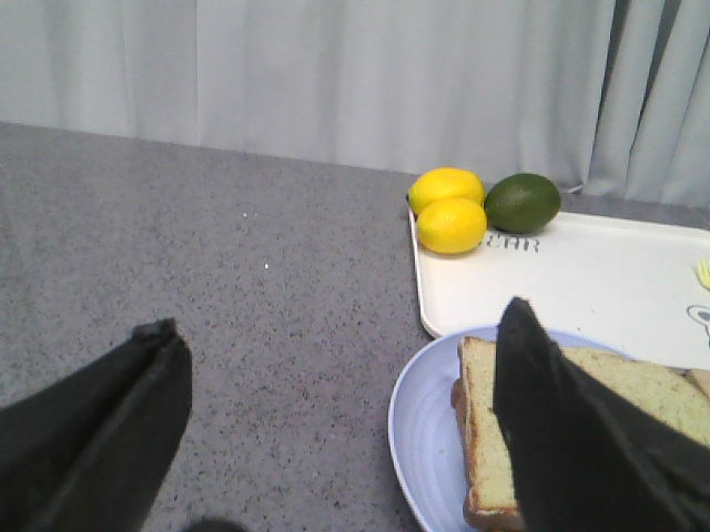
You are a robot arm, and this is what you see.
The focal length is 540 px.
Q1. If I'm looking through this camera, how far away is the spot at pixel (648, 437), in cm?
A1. 7.3 centimetres.

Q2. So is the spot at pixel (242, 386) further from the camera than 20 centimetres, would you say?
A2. Yes.

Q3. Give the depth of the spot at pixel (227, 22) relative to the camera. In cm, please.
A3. 65.5 centimetres.

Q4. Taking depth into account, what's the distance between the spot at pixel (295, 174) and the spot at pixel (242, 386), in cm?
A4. 37.5 centimetres.

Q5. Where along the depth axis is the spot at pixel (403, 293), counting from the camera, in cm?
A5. 48.7 centimetres.

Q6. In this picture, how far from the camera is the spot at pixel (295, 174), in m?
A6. 0.696 metres.

